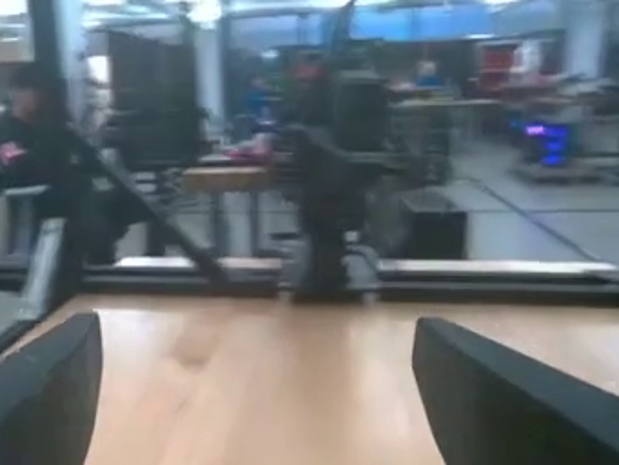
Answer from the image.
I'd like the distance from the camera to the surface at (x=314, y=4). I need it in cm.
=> 391.7
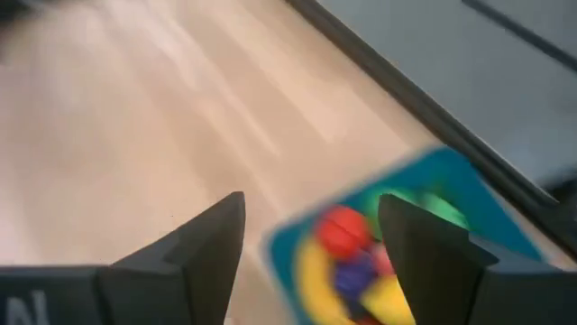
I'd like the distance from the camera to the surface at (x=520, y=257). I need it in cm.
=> 6.3
